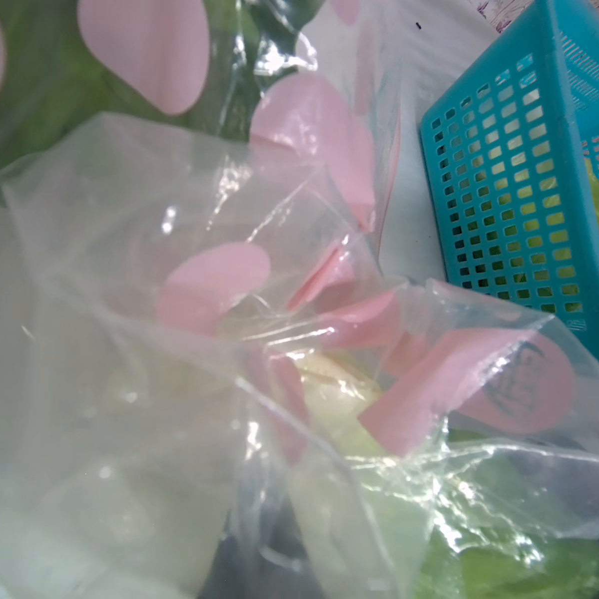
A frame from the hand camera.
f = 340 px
Q: Estimate the straight-line distance from the gripper tips to the blue basket at (549, 103).
A: Around 24.6 cm
